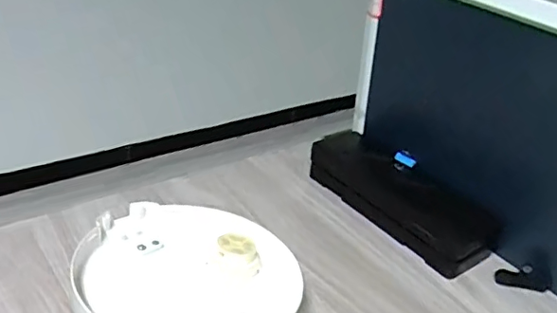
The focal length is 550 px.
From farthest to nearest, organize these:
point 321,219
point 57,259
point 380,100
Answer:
point 380,100 → point 321,219 → point 57,259

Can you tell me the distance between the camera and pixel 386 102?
2.454 ft

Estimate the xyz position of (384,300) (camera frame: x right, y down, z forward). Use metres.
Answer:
(0.111, 0.150, 0.579)

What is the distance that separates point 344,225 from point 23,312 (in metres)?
0.366

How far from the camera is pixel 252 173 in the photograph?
0.738 metres

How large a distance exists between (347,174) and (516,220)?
225mm

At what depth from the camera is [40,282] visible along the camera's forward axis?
538 mm

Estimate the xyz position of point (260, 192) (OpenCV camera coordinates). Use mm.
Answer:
(-23, 45, 703)

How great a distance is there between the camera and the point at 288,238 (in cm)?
64.3

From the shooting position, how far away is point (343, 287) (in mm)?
589

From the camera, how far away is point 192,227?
55.8cm

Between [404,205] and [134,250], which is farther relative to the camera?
[404,205]

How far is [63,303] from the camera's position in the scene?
0.531 metres

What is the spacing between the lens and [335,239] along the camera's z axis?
654 mm

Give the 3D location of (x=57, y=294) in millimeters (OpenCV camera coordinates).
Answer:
(-214, 133, 534)

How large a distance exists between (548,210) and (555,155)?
71 mm

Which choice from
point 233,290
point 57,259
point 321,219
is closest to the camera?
point 233,290

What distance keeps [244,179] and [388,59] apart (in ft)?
0.801

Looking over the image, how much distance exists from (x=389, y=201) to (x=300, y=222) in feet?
0.403

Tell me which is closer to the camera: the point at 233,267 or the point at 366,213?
the point at 233,267

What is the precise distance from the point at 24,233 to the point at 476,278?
496 millimetres

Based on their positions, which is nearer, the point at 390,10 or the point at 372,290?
the point at 372,290

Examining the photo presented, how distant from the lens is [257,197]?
69.4 centimetres
